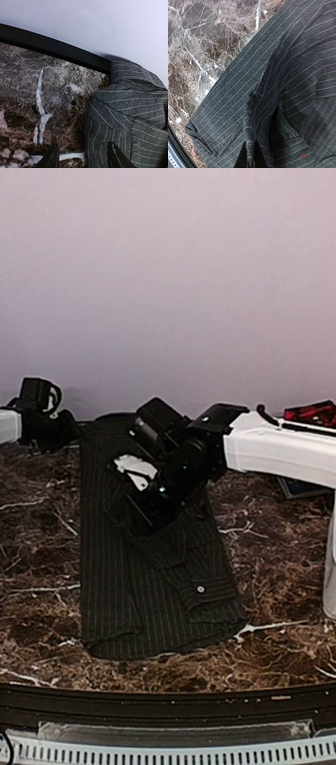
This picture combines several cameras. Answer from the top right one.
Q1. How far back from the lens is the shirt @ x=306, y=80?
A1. 17.0cm or so.

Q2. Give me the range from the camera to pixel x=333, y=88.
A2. Close to 15.8cm.

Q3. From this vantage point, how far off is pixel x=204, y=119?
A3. About 22.0cm from the camera.

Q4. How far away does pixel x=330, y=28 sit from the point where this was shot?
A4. 15.4cm or so.

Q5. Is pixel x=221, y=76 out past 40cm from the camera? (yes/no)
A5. no

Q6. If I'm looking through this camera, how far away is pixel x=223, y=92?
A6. It's about 20.7cm away.

